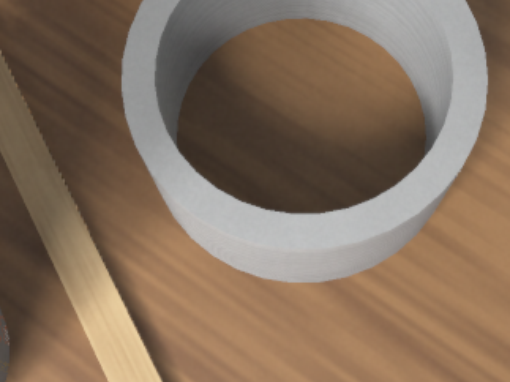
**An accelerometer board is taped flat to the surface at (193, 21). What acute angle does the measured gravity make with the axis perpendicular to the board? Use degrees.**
90

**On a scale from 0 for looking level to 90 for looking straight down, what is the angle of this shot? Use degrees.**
75

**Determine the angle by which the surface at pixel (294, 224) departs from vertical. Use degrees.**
90

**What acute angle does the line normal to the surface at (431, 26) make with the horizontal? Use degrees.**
0

